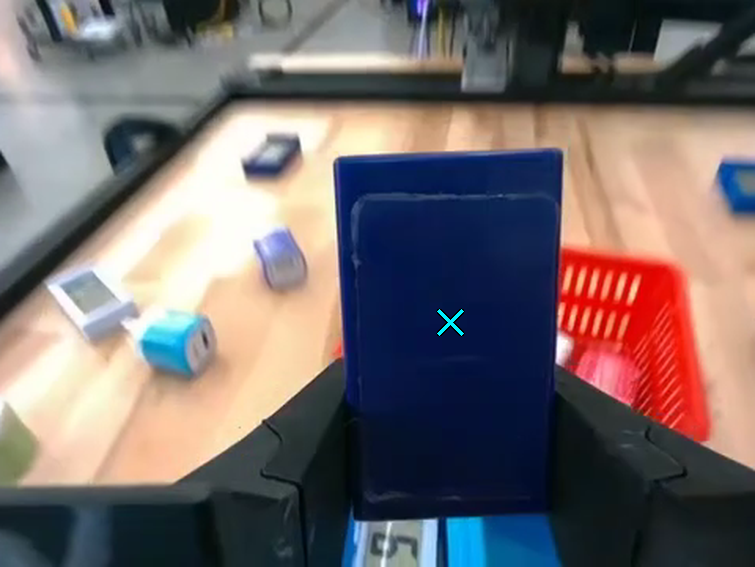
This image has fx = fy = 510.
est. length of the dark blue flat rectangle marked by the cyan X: 6 centimeters
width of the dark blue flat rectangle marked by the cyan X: 3 centimeters
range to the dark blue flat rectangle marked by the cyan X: 8 centimeters
